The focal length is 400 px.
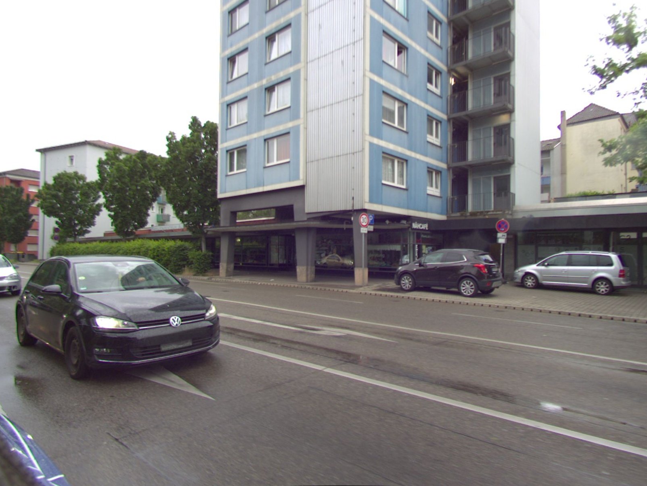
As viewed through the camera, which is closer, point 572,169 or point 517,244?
point 517,244

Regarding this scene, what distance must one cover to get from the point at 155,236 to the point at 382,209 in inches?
970

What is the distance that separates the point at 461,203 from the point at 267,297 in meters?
15.4

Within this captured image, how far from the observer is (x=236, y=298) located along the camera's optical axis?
13.0 meters

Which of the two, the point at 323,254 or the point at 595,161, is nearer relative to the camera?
the point at 323,254

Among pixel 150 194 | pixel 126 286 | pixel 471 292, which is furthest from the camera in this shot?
pixel 150 194

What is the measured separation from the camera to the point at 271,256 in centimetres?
2791

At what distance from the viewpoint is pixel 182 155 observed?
2645 cm

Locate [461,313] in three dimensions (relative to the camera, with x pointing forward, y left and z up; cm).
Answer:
(1030, -359, -178)

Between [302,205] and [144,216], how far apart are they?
2442 centimetres

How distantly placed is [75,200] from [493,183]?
43176 millimetres

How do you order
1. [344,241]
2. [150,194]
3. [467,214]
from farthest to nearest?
[150,194]
[344,241]
[467,214]

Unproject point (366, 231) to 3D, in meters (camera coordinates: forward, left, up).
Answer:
(17.27, -1.87, 0.46)

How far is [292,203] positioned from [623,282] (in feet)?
47.7

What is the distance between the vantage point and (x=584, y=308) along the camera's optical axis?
38.6 feet

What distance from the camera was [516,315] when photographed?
10.2 meters

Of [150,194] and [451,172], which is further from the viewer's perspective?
[150,194]

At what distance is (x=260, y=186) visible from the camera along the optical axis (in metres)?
22.0

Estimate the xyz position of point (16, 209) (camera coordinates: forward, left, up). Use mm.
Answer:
(58628, 42844, 4614)

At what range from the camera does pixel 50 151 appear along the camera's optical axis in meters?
57.4

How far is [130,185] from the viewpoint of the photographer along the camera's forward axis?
36526 mm

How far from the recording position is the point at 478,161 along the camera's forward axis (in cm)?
2140

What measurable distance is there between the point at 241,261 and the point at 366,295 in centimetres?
2137
